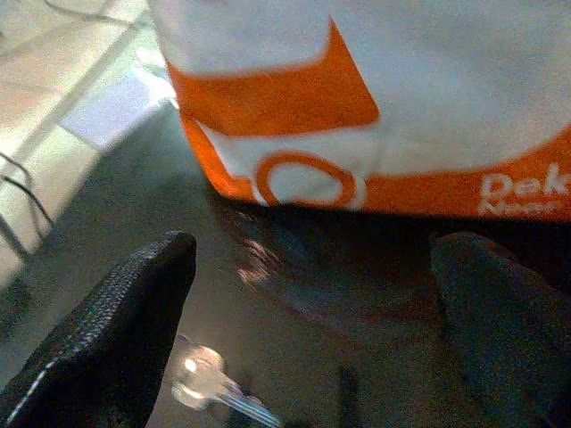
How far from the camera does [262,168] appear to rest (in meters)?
0.192

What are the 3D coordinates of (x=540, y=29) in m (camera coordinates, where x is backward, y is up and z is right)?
(-0.111, 0.056, 0.079)

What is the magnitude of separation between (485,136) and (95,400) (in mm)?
155

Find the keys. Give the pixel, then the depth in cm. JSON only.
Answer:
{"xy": [210, 383], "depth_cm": 17.2}

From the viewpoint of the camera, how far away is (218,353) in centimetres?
18.0

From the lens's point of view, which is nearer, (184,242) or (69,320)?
(69,320)

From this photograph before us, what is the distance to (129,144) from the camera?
0.838 feet

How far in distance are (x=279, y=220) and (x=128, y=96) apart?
16.5cm

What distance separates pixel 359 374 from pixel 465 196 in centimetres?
10.2

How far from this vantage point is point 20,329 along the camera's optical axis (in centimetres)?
18.9

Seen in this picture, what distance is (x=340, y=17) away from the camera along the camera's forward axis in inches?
4.79

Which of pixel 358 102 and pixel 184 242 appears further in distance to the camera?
pixel 358 102

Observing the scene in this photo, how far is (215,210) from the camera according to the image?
8.89 inches

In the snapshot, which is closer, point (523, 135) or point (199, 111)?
point (523, 135)

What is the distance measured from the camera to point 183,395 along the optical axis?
0.555ft

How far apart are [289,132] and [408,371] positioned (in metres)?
0.130

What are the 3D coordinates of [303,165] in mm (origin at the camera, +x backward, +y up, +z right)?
(-182, 23, 9)

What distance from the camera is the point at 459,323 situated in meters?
0.088
